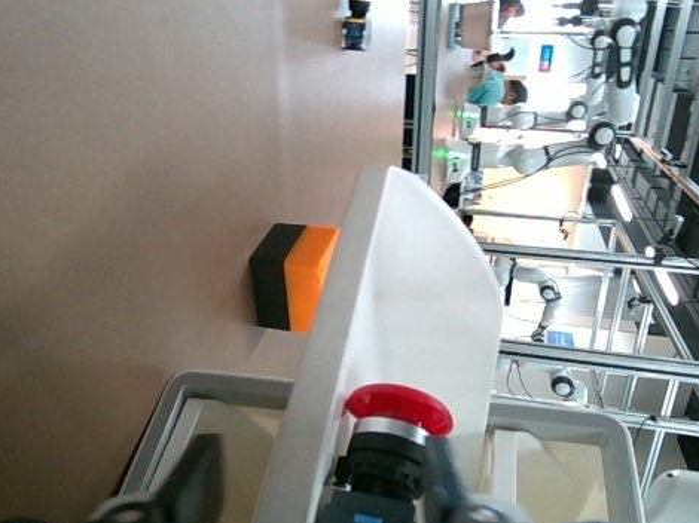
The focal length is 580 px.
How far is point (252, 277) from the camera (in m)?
0.509
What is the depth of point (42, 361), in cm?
26.6
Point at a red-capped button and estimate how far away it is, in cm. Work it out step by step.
Position in the image: (399, 401)
Edge pixels: (351, 394), (452, 418)
Size in pixels = sqrt((452 - 351)^2 + (418 - 394)^2) = 104 px
Real size: about 3.4 cm
Depth = focal length * real size / size in pixels = 580 * 3.4 / 104 = 19.0 cm
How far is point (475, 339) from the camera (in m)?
0.280
